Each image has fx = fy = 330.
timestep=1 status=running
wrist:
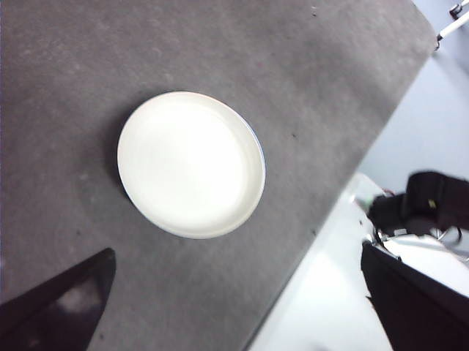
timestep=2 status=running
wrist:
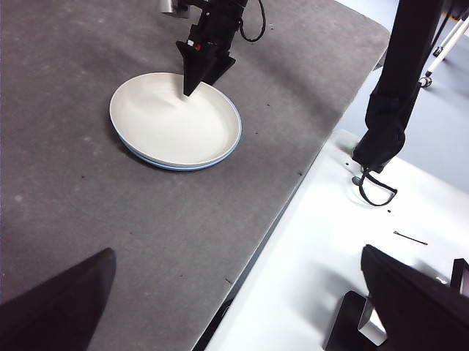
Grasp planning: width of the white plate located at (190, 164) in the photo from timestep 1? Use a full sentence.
The white plate located at (190, 164) in the photo from timestep 1 has a width of 8.1 inches.
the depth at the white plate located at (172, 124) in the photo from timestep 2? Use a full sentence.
The white plate located at (172, 124) in the photo from timestep 2 is at a depth of 21.7 inches.
